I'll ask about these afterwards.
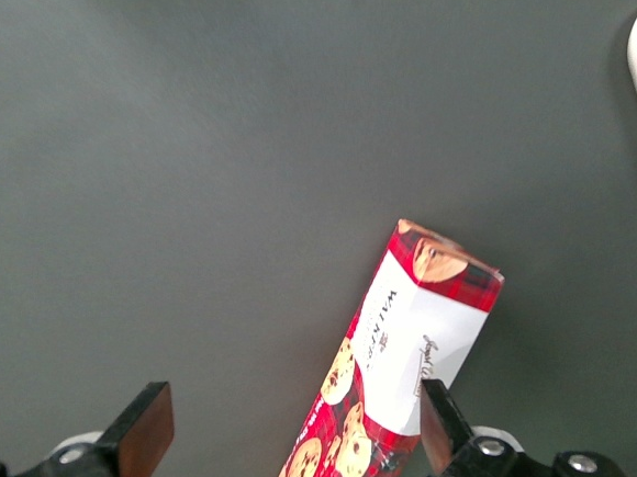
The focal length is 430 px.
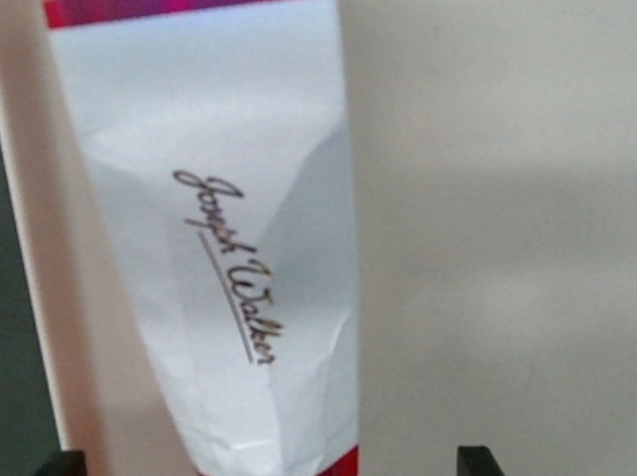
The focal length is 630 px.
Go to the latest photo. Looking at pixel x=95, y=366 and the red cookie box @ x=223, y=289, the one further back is pixel x=95, y=366.
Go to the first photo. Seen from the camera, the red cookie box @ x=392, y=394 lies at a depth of 211 millimetres.
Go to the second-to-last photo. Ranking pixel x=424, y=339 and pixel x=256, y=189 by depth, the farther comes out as pixel x=256, y=189.
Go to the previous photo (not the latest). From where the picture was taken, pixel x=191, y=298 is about 297 millimetres away.
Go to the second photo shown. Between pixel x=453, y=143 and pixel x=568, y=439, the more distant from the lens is pixel x=568, y=439.
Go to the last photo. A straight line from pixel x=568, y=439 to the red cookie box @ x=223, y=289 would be 155 millimetres long.
